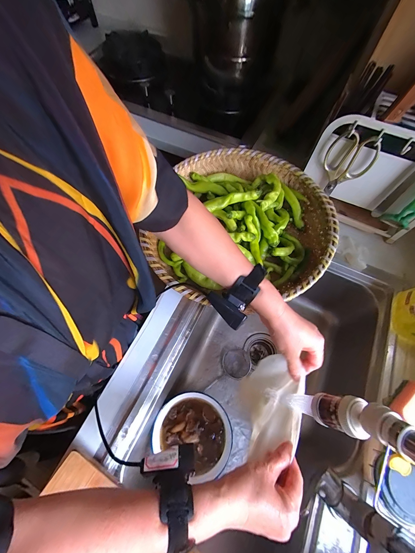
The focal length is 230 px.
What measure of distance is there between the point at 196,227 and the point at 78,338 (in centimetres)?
19.3

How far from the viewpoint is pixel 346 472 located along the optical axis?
424 millimetres

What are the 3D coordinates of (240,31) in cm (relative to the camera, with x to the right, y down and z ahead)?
(9.5, -70.4, 66.5)

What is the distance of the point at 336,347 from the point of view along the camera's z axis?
688 mm

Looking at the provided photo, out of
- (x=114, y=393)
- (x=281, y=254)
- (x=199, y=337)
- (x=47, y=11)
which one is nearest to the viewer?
(x=47, y=11)

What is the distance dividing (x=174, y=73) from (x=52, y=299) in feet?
3.618

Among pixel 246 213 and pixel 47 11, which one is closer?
pixel 47 11

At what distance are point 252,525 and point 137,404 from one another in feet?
0.855

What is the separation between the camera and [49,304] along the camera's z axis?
0.630 feet

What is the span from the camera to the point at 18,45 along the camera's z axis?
12.8 cm

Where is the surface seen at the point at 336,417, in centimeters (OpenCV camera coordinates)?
(14.9, 16.3, 26.9)

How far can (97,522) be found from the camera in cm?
21.9

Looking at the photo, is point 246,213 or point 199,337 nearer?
point 246,213

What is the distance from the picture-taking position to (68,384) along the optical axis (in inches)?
9.17

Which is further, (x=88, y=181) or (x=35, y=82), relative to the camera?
(x=88, y=181)

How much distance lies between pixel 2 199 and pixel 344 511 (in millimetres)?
562

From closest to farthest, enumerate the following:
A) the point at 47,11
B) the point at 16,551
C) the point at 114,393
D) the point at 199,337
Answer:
1. the point at 47,11
2. the point at 16,551
3. the point at 114,393
4. the point at 199,337

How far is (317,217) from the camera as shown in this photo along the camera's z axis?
55.9 centimetres

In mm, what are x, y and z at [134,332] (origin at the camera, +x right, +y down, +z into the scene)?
(-160, 123, 509)

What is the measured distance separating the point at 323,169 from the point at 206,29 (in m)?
0.572

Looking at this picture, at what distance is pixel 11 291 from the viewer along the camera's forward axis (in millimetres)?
163

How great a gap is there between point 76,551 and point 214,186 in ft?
2.053

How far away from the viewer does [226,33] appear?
0.683 metres
